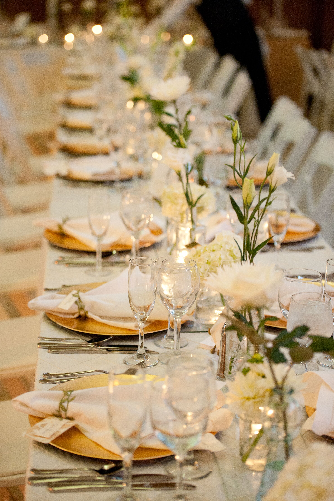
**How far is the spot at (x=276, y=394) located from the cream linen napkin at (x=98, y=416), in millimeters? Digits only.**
345

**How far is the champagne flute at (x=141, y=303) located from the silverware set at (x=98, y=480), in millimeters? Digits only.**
412

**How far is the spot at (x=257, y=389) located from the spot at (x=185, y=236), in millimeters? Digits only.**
825

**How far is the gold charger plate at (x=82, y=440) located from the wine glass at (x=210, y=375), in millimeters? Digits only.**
299

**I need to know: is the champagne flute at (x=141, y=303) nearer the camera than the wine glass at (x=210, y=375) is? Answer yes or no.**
no

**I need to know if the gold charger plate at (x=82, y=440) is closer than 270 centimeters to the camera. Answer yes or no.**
yes

